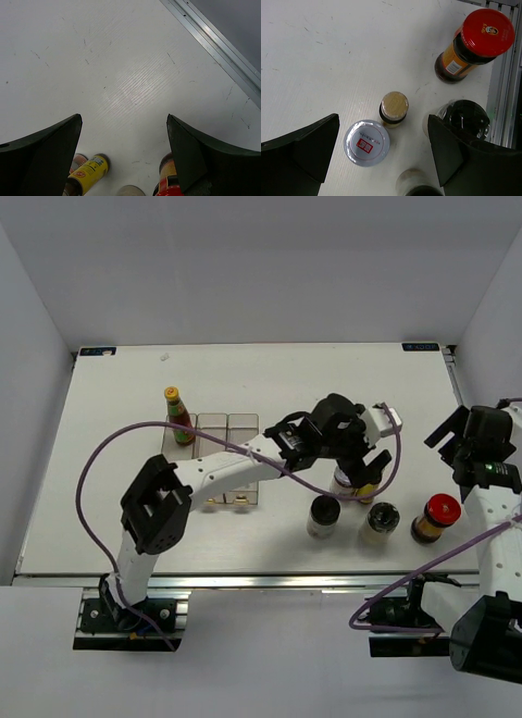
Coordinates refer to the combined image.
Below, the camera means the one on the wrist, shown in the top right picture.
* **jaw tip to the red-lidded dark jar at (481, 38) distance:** 16.0 centimeters
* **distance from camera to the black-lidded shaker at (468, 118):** 20.0 centimeters
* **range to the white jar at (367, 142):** 21.0 centimeters
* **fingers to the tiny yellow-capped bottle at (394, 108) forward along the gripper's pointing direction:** 1.4 centimeters
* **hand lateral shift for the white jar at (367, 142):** left by 2.2 centimeters
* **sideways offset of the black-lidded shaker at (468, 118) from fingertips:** right by 10.6 centimeters
